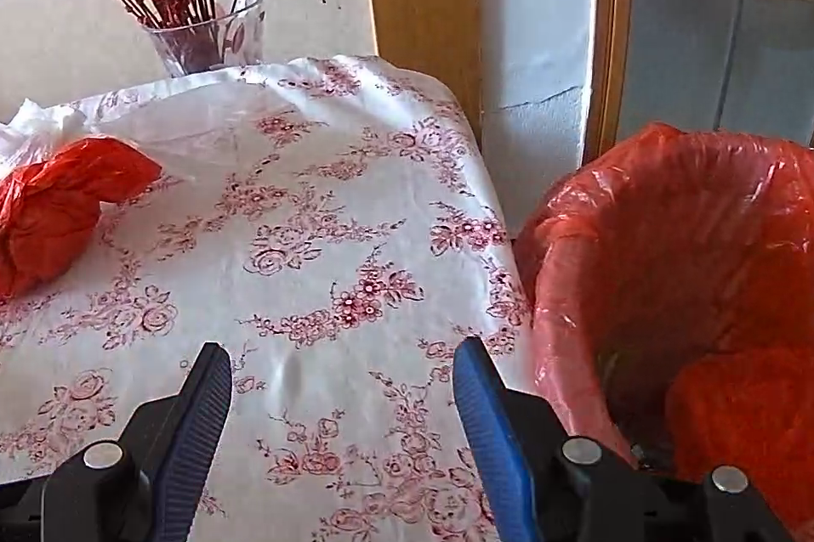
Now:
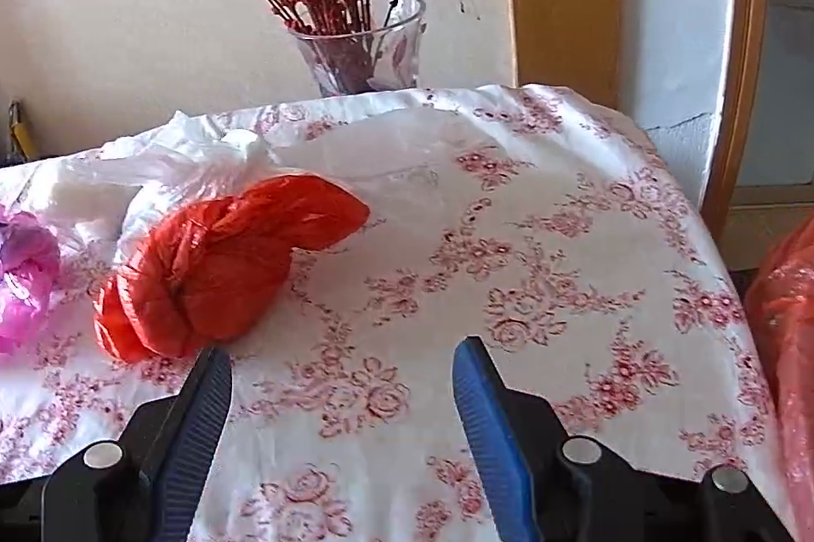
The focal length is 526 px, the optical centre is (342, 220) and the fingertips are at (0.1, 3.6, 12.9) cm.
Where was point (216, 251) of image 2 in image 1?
[32, 203]
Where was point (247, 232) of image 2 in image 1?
[57, 186]
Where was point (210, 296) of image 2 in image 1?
[27, 240]
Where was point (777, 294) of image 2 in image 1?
[546, 217]
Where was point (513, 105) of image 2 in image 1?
[315, 74]
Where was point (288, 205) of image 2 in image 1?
[89, 162]
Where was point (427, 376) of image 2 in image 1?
[193, 298]
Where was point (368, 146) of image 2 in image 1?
[177, 117]
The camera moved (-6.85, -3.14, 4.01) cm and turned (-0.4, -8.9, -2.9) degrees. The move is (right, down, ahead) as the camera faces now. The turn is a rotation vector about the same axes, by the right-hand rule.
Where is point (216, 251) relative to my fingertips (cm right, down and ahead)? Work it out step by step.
In image 1: (32, 203)
Lens distortion: too large to triangulate
Depth ~ 22.5 cm
Right of the camera = (x - centre x) * depth / focal length = (216 - 342) * 22.5 / 526 = -5.4 cm
Down from the camera = (y - centre y) * depth / focal length = (251 - 220) * 22.5 / 526 = 1.3 cm
From the fingertips = (right, down, depth) - fingertips = (-5.4, 1.3, 22.5) - (0.1, 3.6, 12.9) = (-5.5, -2.3, 9.6) cm
Is that point where the fingertips would close? no
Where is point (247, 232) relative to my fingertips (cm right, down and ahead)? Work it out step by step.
In image 1: (57, 186)
Lens distortion: too large to triangulate
Depth ~ 23.0 cm
Right of the camera = (x - centre x) * depth / focal length = (247 - 342) * 23.0 / 526 = -4.2 cm
Down from the camera = (y - centre y) * depth / focal length = (232 - 220) * 23.0 / 526 = 0.5 cm
From the fingertips = (right, down, depth) - fingertips = (-4.2, 0.5, 23.0) - (0.1, 3.6, 12.9) = (-4.3, -3.1, 10.1) cm
Is that point where the fingertips would close? no
